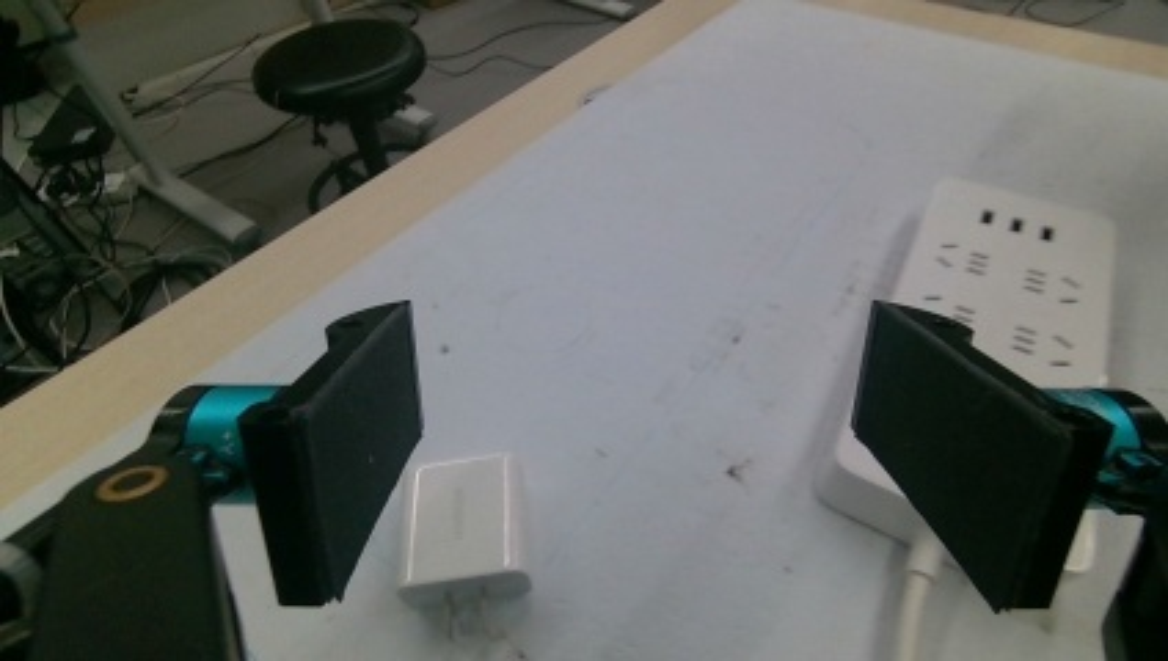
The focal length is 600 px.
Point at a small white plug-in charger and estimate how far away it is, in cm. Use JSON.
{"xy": [464, 557], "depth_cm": 21.0}
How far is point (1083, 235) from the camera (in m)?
0.306
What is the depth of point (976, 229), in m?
0.311
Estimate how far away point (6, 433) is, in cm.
29.2
